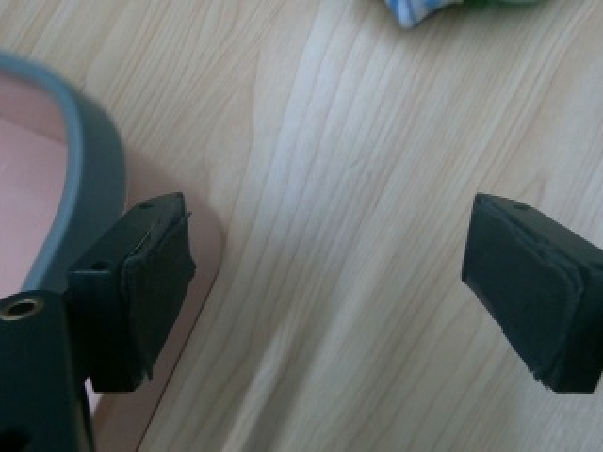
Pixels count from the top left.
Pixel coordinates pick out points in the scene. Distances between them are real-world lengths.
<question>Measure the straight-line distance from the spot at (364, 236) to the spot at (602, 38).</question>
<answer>114 millimetres</answer>
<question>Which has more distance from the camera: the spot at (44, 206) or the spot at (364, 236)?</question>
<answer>the spot at (44, 206)</answer>
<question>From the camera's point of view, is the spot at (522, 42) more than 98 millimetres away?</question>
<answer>yep</answer>
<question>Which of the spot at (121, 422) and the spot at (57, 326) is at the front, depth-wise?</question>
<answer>the spot at (57, 326)</answer>
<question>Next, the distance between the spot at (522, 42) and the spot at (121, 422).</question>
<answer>214 millimetres</answer>
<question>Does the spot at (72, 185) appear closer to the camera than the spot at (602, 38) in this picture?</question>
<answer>yep</answer>
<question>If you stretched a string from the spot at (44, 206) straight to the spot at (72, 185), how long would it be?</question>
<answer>150 millimetres</answer>
